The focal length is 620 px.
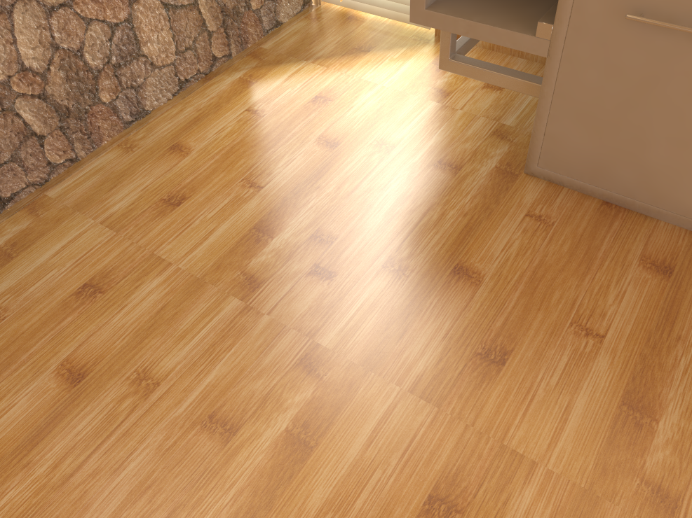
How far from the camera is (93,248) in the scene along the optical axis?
1.40 metres

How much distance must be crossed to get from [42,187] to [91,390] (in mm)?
630

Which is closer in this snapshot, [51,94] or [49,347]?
[49,347]

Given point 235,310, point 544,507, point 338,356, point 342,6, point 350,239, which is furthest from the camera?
point 342,6

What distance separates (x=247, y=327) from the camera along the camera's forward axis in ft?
4.01

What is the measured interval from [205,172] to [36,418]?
0.70 metres

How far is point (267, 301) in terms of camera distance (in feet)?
4.16

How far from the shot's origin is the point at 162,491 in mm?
1007

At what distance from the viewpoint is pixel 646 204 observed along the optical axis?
136 cm

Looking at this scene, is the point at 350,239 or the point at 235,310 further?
the point at 350,239

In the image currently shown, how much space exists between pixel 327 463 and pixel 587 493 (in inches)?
16.3

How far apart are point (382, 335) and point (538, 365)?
0.95 feet

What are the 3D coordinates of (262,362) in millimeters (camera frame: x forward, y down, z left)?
(1166, 195, 156)

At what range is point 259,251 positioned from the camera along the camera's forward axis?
1365mm

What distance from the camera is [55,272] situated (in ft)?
4.44

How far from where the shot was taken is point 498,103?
1705mm

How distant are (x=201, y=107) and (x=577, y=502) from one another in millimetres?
1375

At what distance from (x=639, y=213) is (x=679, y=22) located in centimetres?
44

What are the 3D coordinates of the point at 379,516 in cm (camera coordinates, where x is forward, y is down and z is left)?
(96, 40, -5)

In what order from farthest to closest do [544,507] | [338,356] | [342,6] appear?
1. [342,6]
2. [338,356]
3. [544,507]

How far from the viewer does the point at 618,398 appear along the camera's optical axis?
1.08 meters

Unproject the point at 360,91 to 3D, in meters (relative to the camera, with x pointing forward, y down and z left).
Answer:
(1.78, -0.48, -0.04)

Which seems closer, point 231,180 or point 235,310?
point 235,310
